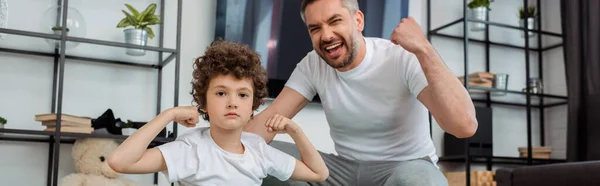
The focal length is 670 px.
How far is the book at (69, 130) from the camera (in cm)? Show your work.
Edge pixels: (45, 128), (93, 130)
Real size ≈ 19.8 cm
Apparent size = √((93 − 45)² + (130 − 128)²) = 48 px
Depth = focal length × real size ÷ apparent size = 670 × 19.8 ÷ 48 = 276.4 cm
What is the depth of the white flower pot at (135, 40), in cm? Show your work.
Edge pixels: (136, 28), (136, 56)
Real size ≈ 12.3 cm
Apparent size = 56 − 28 = 28 px
Depth = focal length × real size ÷ apparent size = 670 × 12.3 ÷ 28 = 294.3 cm
